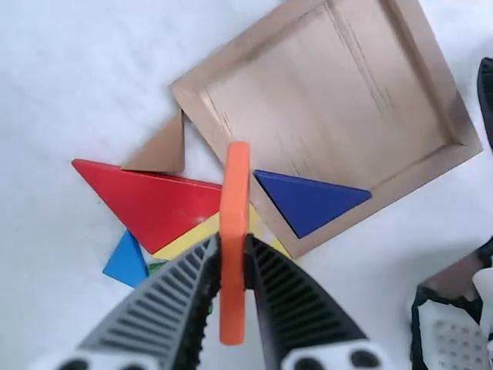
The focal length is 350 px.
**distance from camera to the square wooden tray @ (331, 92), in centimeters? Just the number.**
18.6

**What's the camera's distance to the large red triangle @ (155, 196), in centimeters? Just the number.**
19.9

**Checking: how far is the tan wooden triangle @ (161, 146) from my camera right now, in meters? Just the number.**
0.192

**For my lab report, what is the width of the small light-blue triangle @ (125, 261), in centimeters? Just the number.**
2.4

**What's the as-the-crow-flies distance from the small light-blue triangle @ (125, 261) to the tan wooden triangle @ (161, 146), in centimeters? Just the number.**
7.6

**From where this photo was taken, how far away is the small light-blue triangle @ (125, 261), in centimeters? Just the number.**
21.4

